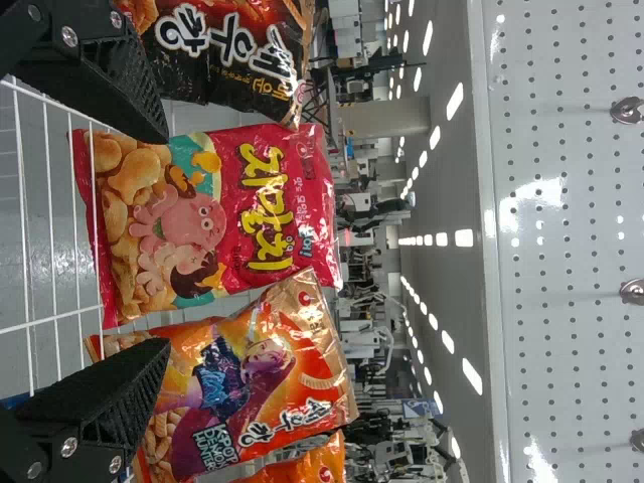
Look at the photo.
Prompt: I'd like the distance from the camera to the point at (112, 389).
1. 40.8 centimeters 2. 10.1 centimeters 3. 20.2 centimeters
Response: 2

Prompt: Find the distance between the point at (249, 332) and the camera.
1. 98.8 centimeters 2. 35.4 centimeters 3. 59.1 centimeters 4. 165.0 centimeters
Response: 2

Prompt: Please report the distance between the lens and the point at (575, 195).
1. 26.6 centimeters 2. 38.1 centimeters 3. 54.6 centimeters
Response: 2

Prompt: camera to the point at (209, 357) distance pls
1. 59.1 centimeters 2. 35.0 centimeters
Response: 2

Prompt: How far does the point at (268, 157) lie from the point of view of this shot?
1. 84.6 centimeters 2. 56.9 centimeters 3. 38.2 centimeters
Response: 3

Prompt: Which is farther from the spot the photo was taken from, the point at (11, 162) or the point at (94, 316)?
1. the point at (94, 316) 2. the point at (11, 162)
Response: 1

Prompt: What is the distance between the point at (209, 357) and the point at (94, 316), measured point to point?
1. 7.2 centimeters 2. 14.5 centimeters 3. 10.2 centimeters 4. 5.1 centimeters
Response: 3

